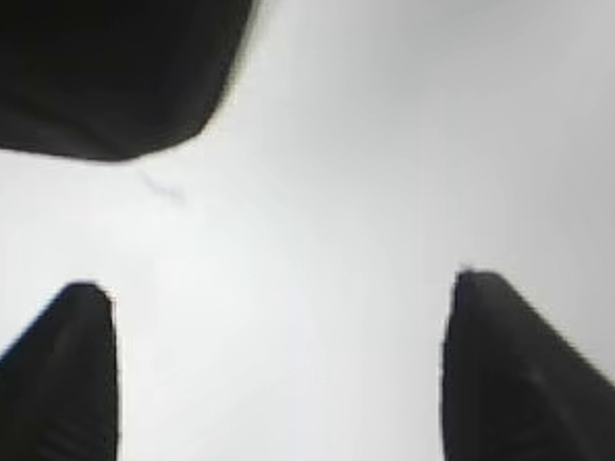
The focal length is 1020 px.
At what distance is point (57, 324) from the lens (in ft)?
0.341

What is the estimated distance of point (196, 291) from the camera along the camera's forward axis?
35.1cm

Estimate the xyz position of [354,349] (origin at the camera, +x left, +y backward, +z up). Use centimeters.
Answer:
(-1.6, -35.2, -4.0)

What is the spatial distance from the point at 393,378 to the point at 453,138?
0.086 meters

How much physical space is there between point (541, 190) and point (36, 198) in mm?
169

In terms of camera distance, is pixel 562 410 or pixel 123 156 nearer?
pixel 562 410

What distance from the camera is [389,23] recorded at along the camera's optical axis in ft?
1.063

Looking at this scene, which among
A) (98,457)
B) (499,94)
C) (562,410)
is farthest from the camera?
(499,94)

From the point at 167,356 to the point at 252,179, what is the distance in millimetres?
70

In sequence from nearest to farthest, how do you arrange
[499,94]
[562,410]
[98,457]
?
[562,410]
[98,457]
[499,94]

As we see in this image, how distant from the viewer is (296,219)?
0.342 m

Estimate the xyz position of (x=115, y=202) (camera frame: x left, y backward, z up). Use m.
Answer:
(0.065, -0.345, 0.010)

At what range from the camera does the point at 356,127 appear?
333mm

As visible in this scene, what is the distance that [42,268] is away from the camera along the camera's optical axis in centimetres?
35.3

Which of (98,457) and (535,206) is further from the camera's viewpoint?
(535,206)

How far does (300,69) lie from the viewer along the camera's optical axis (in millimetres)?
330

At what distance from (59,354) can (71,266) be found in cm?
26.1

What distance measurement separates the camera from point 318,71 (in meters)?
0.329

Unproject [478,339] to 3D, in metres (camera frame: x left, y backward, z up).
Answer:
(-0.017, -0.103, -0.011)

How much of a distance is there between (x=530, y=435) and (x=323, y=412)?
273 millimetres

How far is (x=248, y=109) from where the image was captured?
0.334 m

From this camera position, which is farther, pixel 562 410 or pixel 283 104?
pixel 283 104
